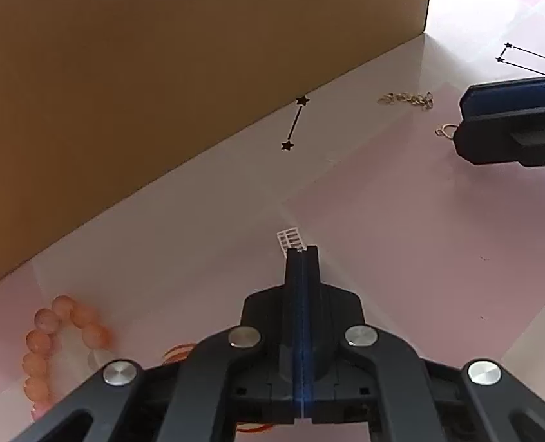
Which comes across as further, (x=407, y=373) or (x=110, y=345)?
(x=110, y=345)

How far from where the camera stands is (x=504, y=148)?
0.113 m

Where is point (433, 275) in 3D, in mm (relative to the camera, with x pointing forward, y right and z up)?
(123, 53, -19)

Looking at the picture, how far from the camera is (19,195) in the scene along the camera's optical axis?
12.2 cm

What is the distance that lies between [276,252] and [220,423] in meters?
0.081

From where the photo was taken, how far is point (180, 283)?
0.136 metres

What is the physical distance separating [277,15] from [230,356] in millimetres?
109

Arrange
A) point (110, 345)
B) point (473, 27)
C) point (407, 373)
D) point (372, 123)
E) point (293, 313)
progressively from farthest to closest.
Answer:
1. point (473, 27)
2. point (372, 123)
3. point (110, 345)
4. point (293, 313)
5. point (407, 373)

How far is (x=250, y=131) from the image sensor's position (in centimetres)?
16.3

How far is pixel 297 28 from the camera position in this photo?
0.134 meters

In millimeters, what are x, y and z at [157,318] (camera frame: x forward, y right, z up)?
(131, -40, -34)

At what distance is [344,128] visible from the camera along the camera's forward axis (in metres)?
0.157

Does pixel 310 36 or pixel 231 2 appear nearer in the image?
pixel 231 2

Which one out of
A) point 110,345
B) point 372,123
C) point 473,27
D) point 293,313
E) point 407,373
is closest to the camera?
point 407,373

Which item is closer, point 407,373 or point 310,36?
point 407,373

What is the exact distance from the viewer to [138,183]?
0.154m

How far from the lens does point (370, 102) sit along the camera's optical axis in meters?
0.162

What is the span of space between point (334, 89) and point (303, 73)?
0.020 metres

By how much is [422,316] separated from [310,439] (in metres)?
0.052

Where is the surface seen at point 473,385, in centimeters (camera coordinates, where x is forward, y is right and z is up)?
(6.3, 3.6, -3.2)

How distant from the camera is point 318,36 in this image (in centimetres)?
14.3

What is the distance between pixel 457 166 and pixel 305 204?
6.1 cm
